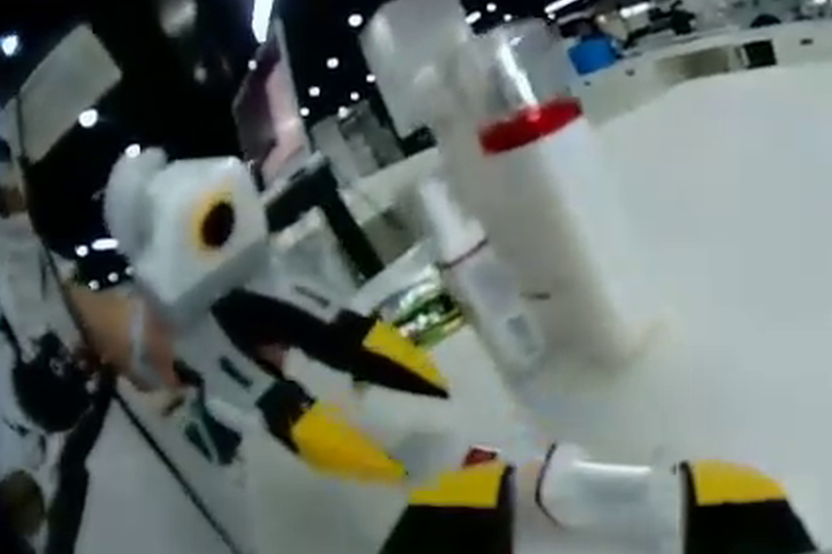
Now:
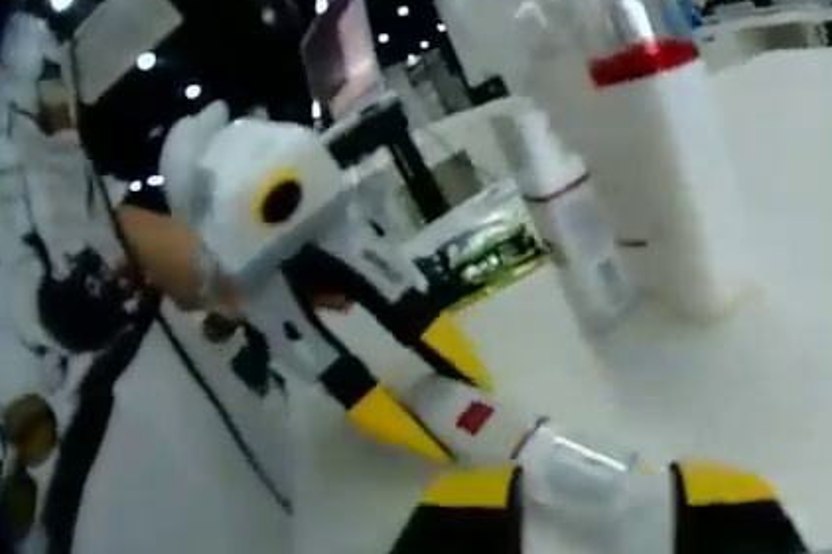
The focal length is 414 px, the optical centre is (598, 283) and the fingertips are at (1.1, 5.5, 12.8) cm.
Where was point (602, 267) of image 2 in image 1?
[512, 322]
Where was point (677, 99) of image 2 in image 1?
[561, 160]
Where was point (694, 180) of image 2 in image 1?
[585, 233]
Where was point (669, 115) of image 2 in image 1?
[555, 176]
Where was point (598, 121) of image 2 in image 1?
[491, 186]
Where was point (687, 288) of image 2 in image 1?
[593, 334]
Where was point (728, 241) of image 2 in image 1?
[626, 282]
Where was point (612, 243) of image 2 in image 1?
[519, 298]
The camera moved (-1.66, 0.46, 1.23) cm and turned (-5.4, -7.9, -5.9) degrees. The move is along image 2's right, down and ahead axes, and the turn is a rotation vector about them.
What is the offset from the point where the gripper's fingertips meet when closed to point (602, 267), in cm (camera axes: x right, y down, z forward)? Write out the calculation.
In image 1: (512, 322)
Lens distortion: small
With the camera's turn undone = (512, 322) rotated by (5.4, 7.9, 5.9) degrees = (569, 277)
Parallax in x = 569 - 602 = -33 px
Pixels from centre = 569 - 598 = -29 px
Depth = (focal length * move right - pixels from centre * move ahead) / parallax = (414 * (-1.66) - (-29) * 1.23) / (-33) = (-687.24 - (-35.67)) / (-33) = -651.57 / (-33) = 19.7 cm
Right of the camera = (x - centre x) * depth / focal length = (602 - 598) * 19.7 / 414 = 0.2 cm
Down from the camera = (y - centre y) * depth / focal length = (267 - 283) * 19.7 / 414 = -0.8 cm
From the fingertips = (right, down, depth) - fingertips = (0.2, -0.8, 19.7) - (1.1, 5.5, 12.8) = (-0.9, -6.3, 6.9) cm
Would the fingertips close on that exact spot? no
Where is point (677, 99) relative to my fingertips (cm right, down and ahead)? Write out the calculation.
In image 1: (561, 160)
Lens distortion: too large to triangulate
Depth ~ 13.6 cm
Right of the camera ~ 2.8 cm
Down from the camera ~ -6.6 cm
From the fingertips = (right, down, depth) - fingertips = (2.8, -6.6, 13.6) - (1.1, 5.5, 12.8) = (1.7, -12.1, 0.8) cm
Would the fingertips close on that exact spot? no
